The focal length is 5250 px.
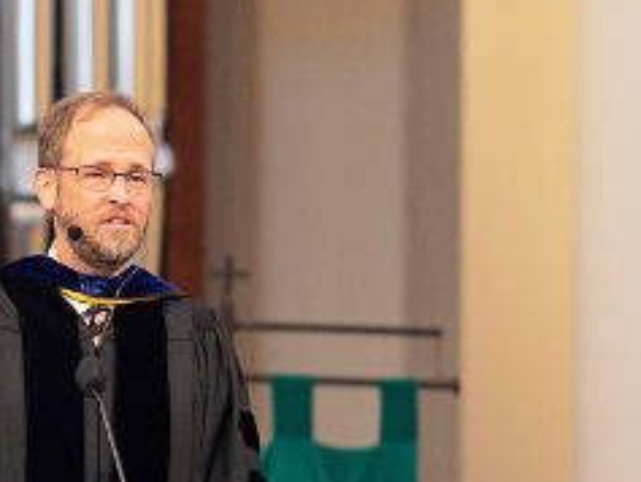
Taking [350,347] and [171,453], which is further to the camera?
[350,347]

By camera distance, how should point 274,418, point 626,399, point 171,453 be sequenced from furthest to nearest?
point 274,418
point 626,399
point 171,453

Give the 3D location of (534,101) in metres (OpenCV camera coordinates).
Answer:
(0.72, -0.47, 17.83)

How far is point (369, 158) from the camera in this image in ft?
61.2

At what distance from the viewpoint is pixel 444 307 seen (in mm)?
18212

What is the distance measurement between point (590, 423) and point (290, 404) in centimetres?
280

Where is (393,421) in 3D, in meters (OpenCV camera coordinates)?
(0.22, 0.55, 16.14)

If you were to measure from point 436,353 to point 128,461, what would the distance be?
33.2ft

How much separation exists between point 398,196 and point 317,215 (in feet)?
0.97

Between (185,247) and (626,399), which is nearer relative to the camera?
(626,399)

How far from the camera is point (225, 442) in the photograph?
26.9 ft

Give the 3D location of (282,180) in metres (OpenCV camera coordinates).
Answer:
(-0.13, -0.22, 18.59)

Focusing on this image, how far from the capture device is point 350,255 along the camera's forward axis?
18501 millimetres

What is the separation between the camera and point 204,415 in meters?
8.13

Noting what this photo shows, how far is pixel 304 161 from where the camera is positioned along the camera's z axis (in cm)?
1863

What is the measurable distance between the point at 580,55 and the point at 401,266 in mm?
4711

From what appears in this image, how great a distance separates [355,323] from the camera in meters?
18.4

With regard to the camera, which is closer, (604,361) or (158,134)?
(604,361)

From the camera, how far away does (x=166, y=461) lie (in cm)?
805

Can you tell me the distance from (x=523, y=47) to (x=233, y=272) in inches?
49.4

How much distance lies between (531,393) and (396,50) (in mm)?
1740

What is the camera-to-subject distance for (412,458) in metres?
16.0

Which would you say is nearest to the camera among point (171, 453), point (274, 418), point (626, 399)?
point (171, 453)
